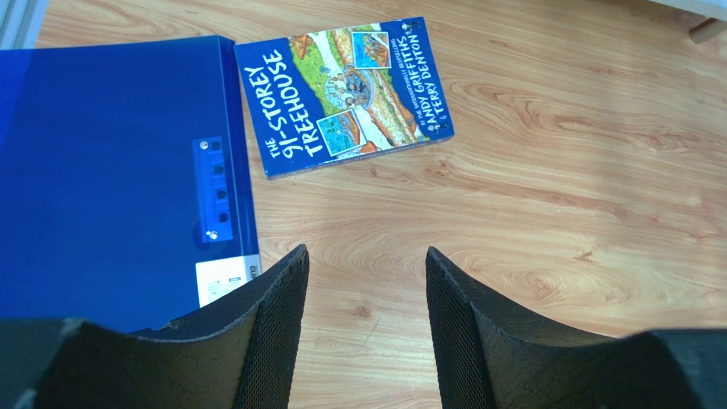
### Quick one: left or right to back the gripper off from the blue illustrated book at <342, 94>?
right

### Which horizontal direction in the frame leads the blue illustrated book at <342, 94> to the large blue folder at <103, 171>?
left

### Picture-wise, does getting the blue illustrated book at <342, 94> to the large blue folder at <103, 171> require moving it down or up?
down

